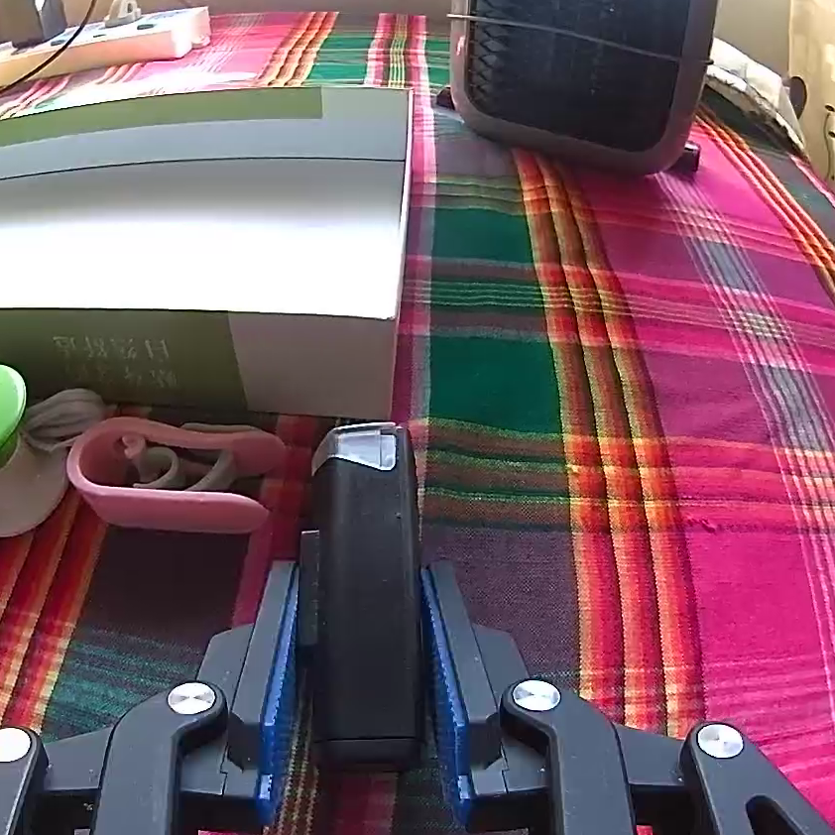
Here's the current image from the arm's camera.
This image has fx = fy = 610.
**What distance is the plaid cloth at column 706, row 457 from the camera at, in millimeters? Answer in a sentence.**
Looking through the camera, the plaid cloth at column 706, row 457 is about 149 mm away.

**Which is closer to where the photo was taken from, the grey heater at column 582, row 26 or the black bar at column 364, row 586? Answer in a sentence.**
Comparing how far the grey heater at column 582, row 26 and the black bar at column 364, row 586 are from the camera, the nearer is the black bar.

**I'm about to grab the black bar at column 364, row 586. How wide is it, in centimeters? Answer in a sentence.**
The black bar at column 364, row 586 is roughly 1.8 cm across.

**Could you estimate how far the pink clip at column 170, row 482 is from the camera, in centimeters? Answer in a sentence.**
The pink clip at column 170, row 482 has a depth from the camera of 13.5 cm.

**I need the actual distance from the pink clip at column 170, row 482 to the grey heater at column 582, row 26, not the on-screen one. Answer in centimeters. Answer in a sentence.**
Measured point to point, the pink clip at column 170, row 482 and the grey heater at column 582, row 26 are 23.3 cm apart.

